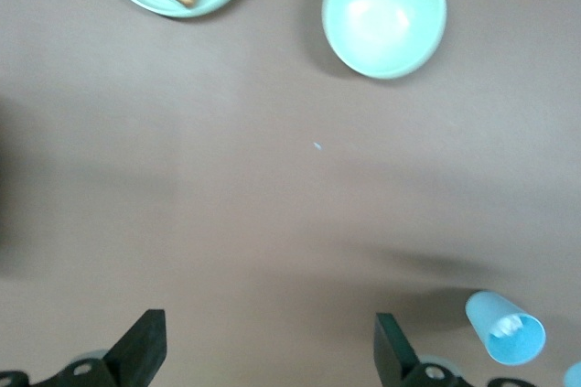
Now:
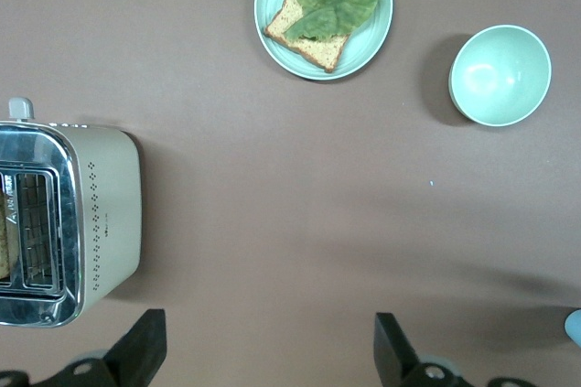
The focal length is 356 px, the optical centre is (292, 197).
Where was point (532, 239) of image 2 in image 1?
[432, 213]
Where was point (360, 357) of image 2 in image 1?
[244, 338]
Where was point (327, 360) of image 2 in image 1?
[207, 341]
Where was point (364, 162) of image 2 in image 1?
[238, 119]
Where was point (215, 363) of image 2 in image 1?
[86, 342]
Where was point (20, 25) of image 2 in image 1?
out of view
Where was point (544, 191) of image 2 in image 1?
[447, 158]
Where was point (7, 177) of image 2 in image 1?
out of view
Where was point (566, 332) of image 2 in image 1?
[467, 316]
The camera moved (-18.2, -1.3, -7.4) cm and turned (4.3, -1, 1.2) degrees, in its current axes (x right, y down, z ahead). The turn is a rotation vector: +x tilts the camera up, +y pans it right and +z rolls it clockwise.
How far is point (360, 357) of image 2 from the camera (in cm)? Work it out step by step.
Same point in image 1: (244, 338)
Lens distortion: small
With the camera's turn undone = (244, 338) rotated by (-4.3, 1, -1.2) degrees = (252, 371)
Shift in x = 252 − 360 = -108 px
Pixels from centre = 252 − 292 = -40 px
Depth = (focal length × move right − pixels from centre × move ahead) ÷ shift = (356 × (-18.2) − (-40) × (-7.4)) ÷ (-108) = (-6479.2 − 296) ÷ (-108) = -6775.2 ÷ (-108) = 62.7 cm
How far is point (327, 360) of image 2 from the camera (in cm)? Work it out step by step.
Same point in image 1: (207, 341)
Lens distortion: small
With the camera's turn undone = (207, 341) rotated by (-4.3, 1, -1.2) degrees = (214, 374)
Shift in x = 214 − 327 = -113 px
Pixels from centre = 214 − 292 = -78 px
Depth = (focal length × move right − pixels from centre × move ahead) ÷ shift = (356 × (-18.2) − (-78) × (-7.4)) ÷ (-113) = (-6479.2 − 577.2) ÷ (-113) = -7056.4 ÷ (-113) = 62.4 cm
